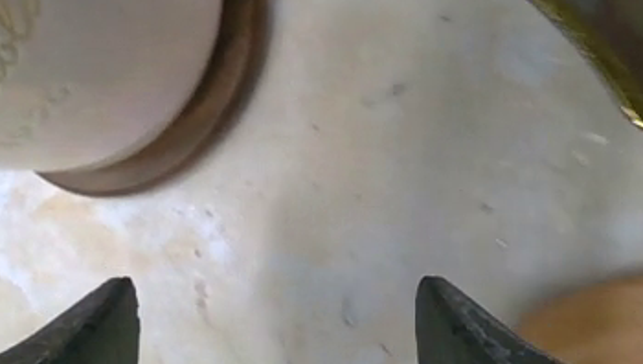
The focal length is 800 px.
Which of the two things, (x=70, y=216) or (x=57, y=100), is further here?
(x=70, y=216)

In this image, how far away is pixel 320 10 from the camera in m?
0.192

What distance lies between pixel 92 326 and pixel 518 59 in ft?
0.352

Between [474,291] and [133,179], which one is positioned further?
[133,179]

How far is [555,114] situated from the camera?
6.70 inches

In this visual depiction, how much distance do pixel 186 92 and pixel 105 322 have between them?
78 millimetres

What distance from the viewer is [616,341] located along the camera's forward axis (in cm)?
16.3

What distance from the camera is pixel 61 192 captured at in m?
0.219

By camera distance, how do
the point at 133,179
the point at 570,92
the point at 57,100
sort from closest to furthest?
the point at 57,100
the point at 570,92
the point at 133,179

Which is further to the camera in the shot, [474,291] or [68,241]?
[68,241]

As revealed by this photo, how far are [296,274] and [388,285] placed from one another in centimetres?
2.3

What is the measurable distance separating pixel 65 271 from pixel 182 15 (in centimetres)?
8.6

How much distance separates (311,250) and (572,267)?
0.194 feet

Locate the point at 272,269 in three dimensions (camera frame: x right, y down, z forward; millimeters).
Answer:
(-12, 21, 194)

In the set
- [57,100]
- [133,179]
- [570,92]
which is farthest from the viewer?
[133,179]

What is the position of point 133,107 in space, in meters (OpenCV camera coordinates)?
(-0.041, -0.016, 0.171)

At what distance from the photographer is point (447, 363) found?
123 mm

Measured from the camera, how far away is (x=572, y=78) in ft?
0.555

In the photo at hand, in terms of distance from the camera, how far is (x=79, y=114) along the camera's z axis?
15.7 centimetres

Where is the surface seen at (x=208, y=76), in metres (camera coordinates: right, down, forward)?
(-0.027, -0.025, 0.191)

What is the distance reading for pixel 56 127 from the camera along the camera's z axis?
0.156 meters

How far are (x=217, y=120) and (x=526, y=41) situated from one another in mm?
74

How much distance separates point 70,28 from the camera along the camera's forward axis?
14.0 cm
